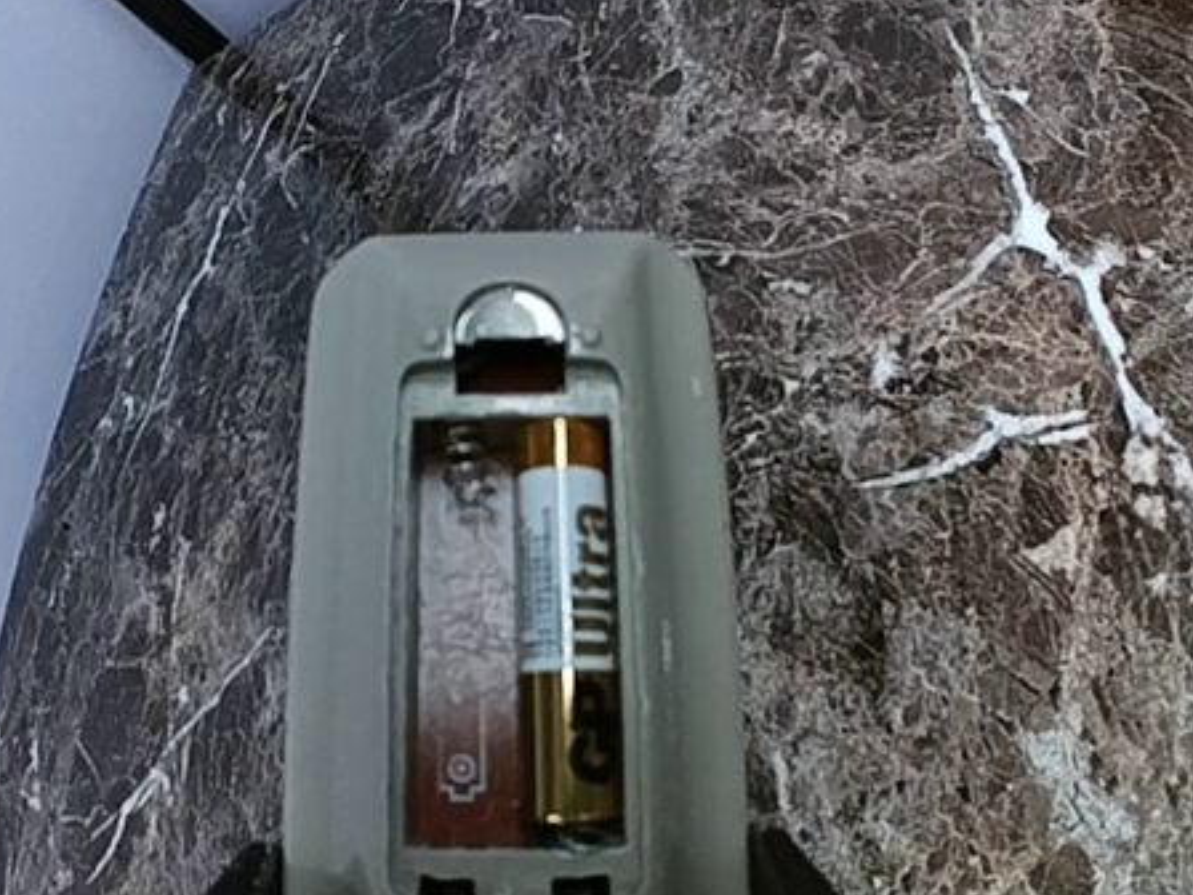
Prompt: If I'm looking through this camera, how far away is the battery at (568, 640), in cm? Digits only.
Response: 8.9

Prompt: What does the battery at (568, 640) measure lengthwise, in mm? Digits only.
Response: 43

